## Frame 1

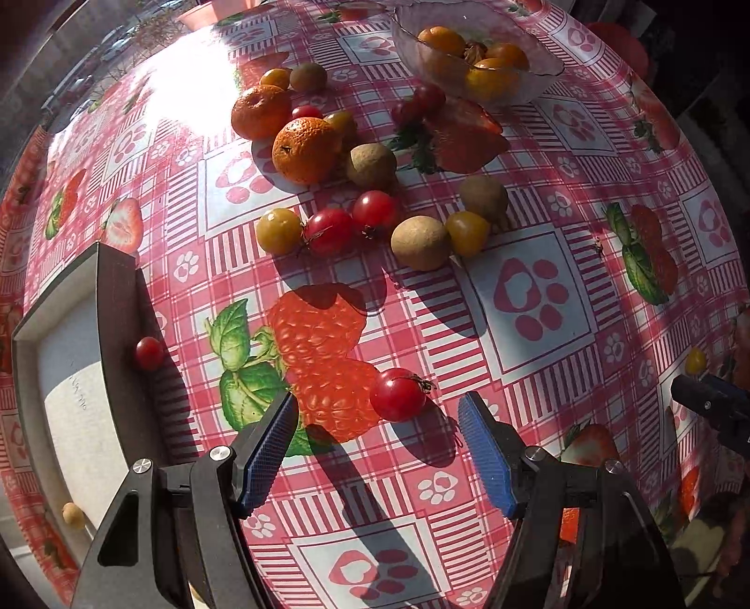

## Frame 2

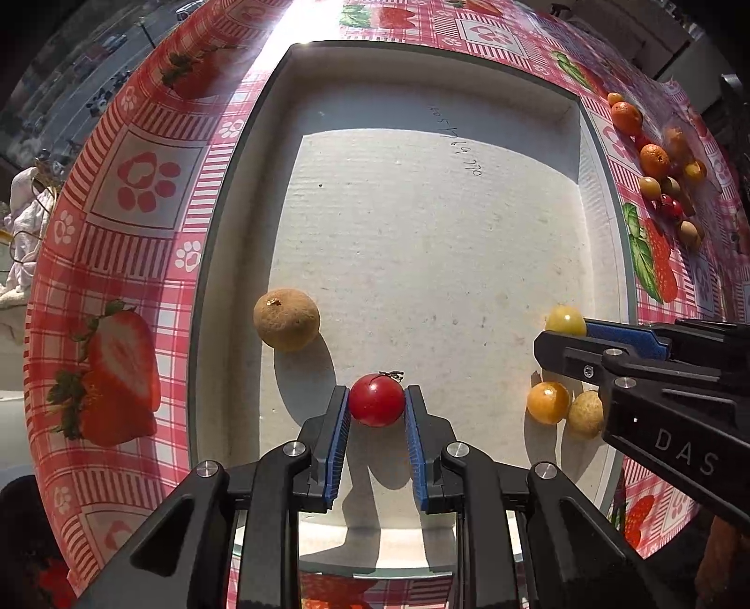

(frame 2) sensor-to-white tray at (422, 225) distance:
13.5 cm
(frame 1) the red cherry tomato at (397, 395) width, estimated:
2.1 cm
